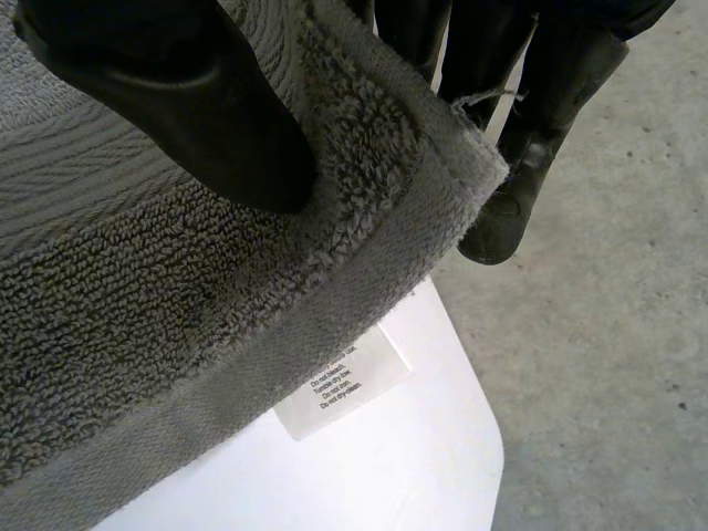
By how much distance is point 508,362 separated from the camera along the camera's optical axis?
567 mm

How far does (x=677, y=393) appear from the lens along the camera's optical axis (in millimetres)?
490

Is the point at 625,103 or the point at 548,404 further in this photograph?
the point at 548,404

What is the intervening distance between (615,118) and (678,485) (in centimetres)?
43.3

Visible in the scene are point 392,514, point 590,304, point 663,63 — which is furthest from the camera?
point 590,304

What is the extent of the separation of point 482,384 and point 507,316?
0.340ft

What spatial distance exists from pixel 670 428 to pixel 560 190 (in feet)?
1.001

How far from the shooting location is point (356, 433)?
326mm

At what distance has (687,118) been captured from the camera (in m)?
0.432

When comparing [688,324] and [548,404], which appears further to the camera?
[548,404]

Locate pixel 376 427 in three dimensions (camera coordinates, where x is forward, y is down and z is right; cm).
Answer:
(35.1, 13.4, 2.1)

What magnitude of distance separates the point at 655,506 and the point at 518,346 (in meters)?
0.248

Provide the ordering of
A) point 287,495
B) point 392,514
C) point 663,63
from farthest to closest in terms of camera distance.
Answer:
1. point 663,63
2. point 392,514
3. point 287,495

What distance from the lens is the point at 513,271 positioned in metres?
0.539

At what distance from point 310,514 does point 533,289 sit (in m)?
0.388

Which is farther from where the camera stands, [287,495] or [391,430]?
[391,430]

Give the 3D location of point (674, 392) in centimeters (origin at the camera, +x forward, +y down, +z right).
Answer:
(49.1, 14.8, 36.9)

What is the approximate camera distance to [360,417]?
1.103 ft

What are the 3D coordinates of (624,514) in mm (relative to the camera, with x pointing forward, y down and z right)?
(545, 320, 346)

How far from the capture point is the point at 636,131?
17.84 inches

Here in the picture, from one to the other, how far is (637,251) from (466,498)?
1.060 ft

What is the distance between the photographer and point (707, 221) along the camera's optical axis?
0.444m

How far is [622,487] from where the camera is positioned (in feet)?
1.769
